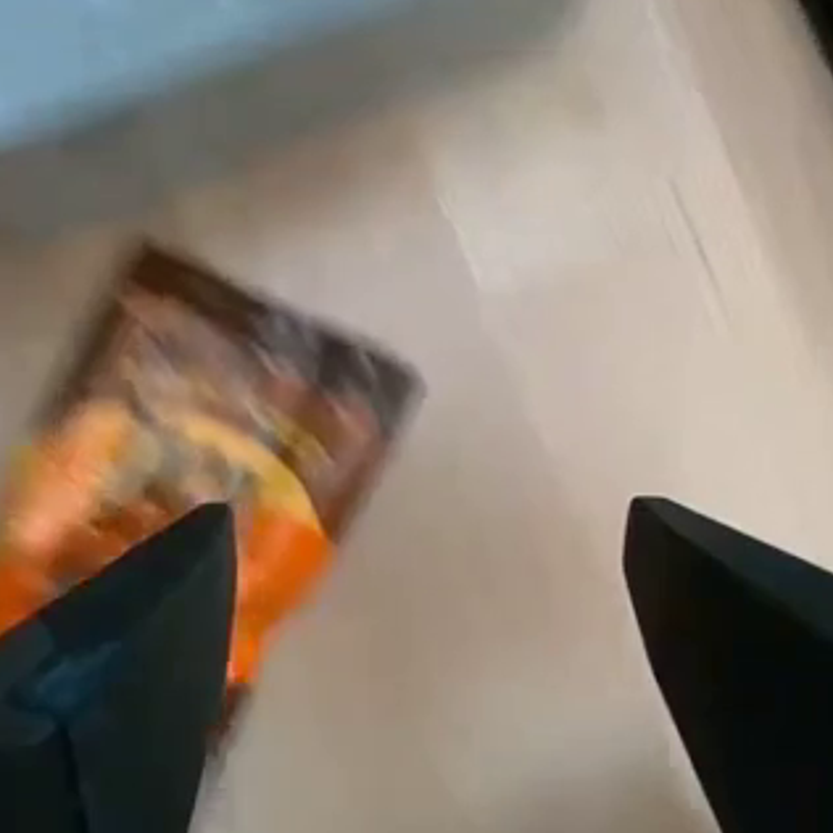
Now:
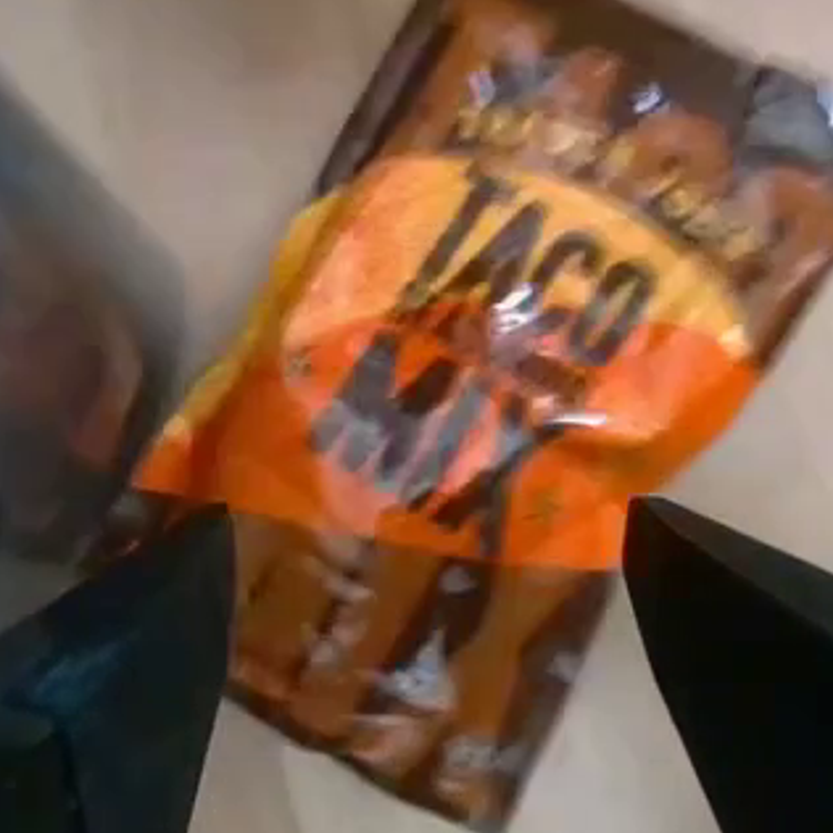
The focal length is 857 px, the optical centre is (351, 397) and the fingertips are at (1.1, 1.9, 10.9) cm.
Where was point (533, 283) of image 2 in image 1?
[190, 493]
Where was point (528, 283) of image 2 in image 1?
[186, 493]
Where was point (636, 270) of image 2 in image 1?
[247, 480]
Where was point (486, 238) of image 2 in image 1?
[147, 465]
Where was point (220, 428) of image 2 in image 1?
out of view
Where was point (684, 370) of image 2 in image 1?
[286, 546]
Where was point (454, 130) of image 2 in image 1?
[129, 389]
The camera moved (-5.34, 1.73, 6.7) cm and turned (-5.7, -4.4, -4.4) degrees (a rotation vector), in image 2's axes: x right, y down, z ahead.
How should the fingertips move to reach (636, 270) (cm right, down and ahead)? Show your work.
Match in image 1: (247, 480)
Lens distortion: small
Corrected for the turn = (247, 480) rotated by (5.7, 4.4, 4.4) degrees = (311, 389)
Shift in x = 311 - 636 = -325 px
Pixels from centre = 311 - 351 = -40 px
Depth = (focal length * move right - pixels from centre * move ahead) / shift = (857 * (-5.34) - (-40) * 6.7) / (-325) = (-4576.38 - (-268)) / (-325) = -4308.38 / (-325) = 13.3 cm
Right of the camera = (x - centre x) * depth / focal length = (636 - 351) * 13.3 / 857 = 4.4 cm
Down from the camera = (y - centre y) * depth / focal length = (270 - 397) * 13.3 / 857 = -2.0 cm
Offset = (right, down, depth) - fingertips = (4.4, -2.0, 13.3) - (1.1, 1.9, 10.9) = (3.3, -3.9, 2.4) cm
Would the fingertips close on that exact spot? no
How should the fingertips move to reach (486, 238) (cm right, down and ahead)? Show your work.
Match in image 1: (147, 465)
Lens distortion: small
Corrected for the turn = (147, 465) rotated by (5.7, 4.4, 4.4) degrees = (214, 366)
Shift in x = 214 - 486 = -272 px
Pixels from centre = 214 - 351 = -137 px
Depth = (focal length * move right - pixels from centre * move ahead) / shift = (857 * (-5.34) - (-137) * 6.7) / (-272) = (-4576.38 - (-917.9)) / (-272) = -3658.48 / (-272) = 13.5 cm
Right of the camera = (x - centre x) * depth / focal length = (486 - 351) * 13.5 / 857 = 2.1 cm
Down from the camera = (y - centre y) * depth / focal length = (238 - 397) * 13.5 / 857 = -2.5 cm
Offset = (right, down, depth) - fingertips = (2.1, -2.5, 13.5) - (1.1, 1.9, 10.9) = (1.0, -4.4, 2.6) cm
Would the fingertips close on that exact spot? no
